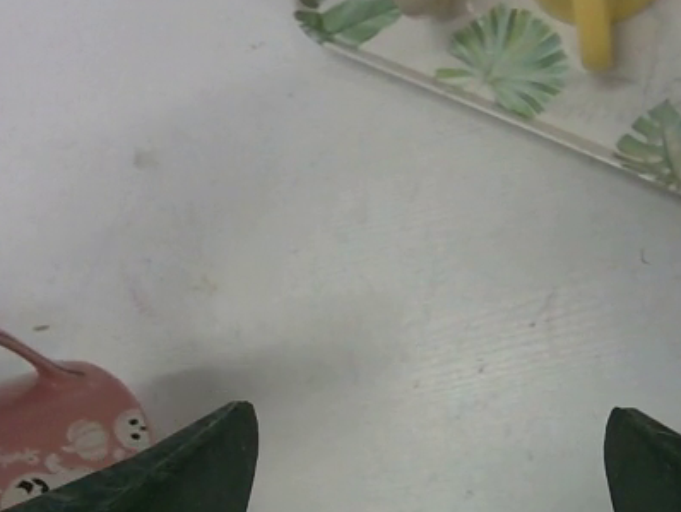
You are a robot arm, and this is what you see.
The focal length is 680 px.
Q1. What is the separation between the fingertips and the pink mug @ x=2, y=440, in inches? Format: JSON
A1. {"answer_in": 9.5}

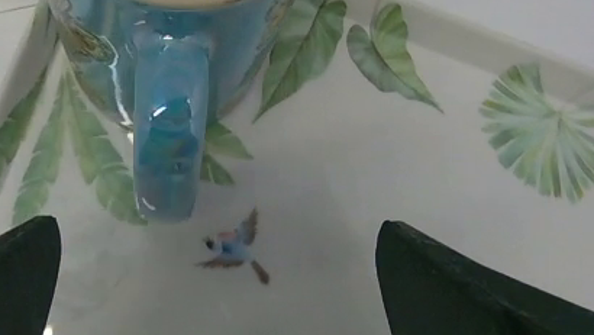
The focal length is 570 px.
Q2. What is the separation between the fingertips and the leaf-patterned tray @ x=333, y=293, in inches? Format: JSON
A2. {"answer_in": 4.1}

